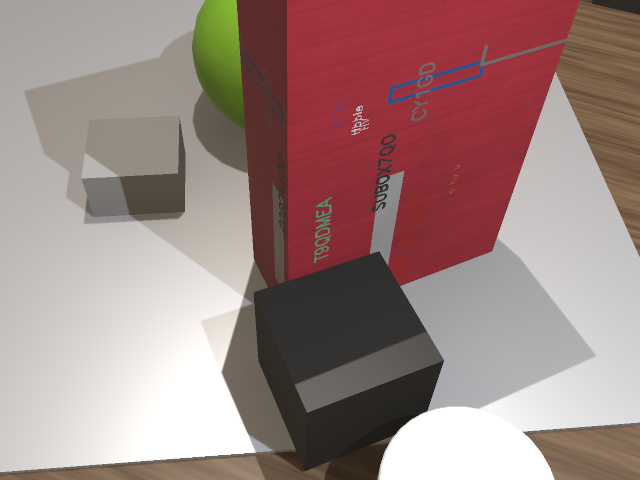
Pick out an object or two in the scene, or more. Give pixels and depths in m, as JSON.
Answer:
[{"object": "block", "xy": [135, 166], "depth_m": 0.282}]

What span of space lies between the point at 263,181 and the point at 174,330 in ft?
0.230

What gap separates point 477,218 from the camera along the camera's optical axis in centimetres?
26.5

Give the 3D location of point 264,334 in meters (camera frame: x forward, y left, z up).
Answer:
(0.227, 0.017, -0.029)

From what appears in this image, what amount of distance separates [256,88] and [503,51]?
0.227 feet

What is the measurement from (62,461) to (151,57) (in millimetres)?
204

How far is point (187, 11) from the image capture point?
38.3cm

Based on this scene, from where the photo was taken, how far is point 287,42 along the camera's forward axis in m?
0.167

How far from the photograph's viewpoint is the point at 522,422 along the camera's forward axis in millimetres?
245

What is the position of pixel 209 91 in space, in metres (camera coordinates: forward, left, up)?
(0.298, 0.045, 0.060)

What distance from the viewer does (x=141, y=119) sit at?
298mm

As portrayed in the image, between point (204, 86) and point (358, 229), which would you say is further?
point (204, 86)

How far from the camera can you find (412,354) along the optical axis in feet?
0.693

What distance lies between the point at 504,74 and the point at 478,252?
0.091 metres

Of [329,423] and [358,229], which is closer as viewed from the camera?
[329,423]

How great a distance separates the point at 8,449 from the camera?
0.234m

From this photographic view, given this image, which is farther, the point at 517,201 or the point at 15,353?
the point at 517,201

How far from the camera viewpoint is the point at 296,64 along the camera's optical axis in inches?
6.83
